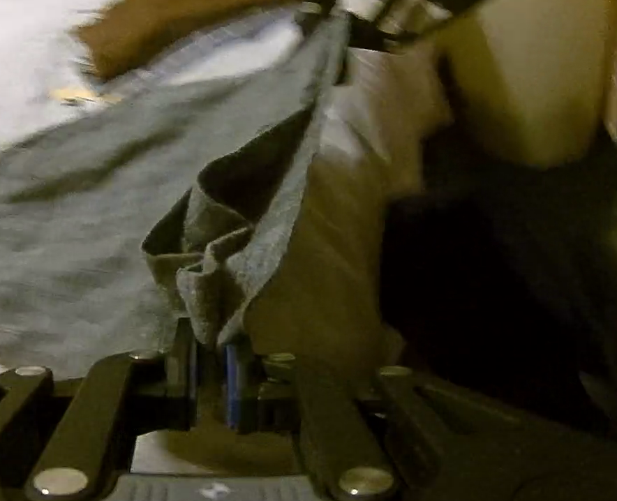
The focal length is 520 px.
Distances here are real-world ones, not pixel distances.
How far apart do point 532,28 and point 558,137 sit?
25.2 centimetres

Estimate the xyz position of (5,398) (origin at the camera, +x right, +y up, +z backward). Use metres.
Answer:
(-0.049, -0.026, -0.073)

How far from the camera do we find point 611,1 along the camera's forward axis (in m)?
0.79

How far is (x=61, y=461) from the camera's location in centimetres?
6.0

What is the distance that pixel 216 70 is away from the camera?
0.46 meters

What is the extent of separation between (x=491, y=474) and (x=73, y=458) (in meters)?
0.06

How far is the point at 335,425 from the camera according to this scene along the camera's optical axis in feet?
0.25

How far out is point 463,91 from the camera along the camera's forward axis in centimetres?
98.8

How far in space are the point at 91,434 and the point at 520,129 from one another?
1.09 metres

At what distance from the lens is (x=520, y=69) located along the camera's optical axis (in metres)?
0.92

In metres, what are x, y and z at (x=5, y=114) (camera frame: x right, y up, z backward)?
(-0.393, 0.176, -0.573)

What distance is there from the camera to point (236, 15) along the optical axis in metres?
0.56

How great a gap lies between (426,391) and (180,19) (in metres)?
0.55

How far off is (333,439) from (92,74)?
0.57 m

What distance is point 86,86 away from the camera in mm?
528

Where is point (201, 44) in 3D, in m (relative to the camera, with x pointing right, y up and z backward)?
(-0.113, 0.226, -0.525)

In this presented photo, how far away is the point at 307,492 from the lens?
0.06 metres

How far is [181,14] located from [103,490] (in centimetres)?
57.0
